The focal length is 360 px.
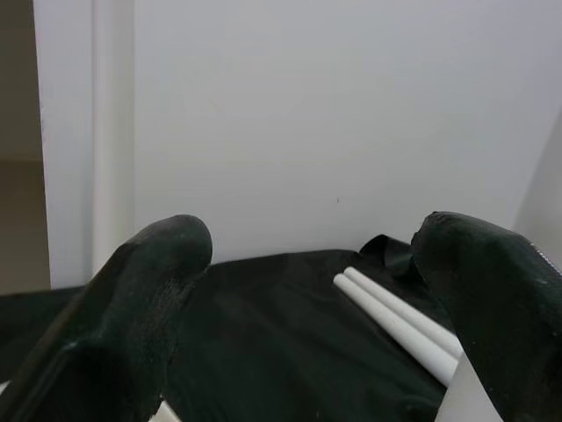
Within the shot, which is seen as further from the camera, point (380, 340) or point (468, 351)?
point (380, 340)

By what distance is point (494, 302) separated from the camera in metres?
0.068

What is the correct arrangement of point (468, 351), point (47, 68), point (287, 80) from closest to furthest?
1. point (468, 351)
2. point (47, 68)
3. point (287, 80)

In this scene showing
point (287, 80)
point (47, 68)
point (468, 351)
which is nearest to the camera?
point (468, 351)

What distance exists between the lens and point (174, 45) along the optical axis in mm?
486

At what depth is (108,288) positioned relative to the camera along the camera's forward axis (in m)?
0.062

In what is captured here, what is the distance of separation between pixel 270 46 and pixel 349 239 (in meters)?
0.438

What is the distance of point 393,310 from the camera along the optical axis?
1.693 ft

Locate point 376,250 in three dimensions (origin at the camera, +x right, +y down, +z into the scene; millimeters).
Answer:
(193, 89, 752)

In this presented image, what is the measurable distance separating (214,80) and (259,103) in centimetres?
8.0

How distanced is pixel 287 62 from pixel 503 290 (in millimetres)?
559

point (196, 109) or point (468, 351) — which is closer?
point (468, 351)

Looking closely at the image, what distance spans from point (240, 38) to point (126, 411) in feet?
1.779

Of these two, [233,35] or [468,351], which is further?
[233,35]

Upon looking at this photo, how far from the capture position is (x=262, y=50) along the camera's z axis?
1.779 ft

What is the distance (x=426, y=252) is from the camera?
9.6 centimetres

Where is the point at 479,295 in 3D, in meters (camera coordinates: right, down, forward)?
(0.040, 0.018, 0.073)

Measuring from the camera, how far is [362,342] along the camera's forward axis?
47.1 cm

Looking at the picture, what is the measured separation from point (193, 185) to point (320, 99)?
260mm

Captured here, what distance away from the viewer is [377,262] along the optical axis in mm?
732

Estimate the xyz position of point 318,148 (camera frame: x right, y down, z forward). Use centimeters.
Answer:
(6.2, -11.1, 66.1)

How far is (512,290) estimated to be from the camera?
0.212 feet

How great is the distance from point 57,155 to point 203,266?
0.460 m
